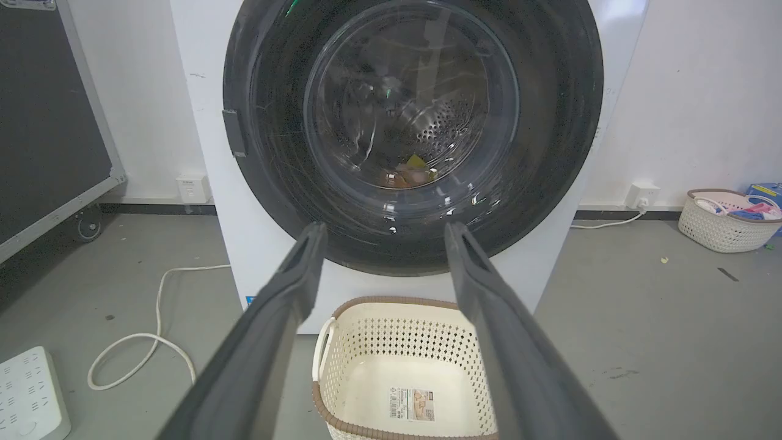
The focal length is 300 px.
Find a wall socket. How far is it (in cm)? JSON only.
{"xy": [644, 190], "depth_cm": 110.1}
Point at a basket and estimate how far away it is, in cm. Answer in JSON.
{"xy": [398, 365], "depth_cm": 61.8}
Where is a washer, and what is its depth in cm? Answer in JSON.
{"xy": [403, 117], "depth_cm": 46.0}
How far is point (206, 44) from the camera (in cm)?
36.8
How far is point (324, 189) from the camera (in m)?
0.468
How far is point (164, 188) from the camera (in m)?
1.067
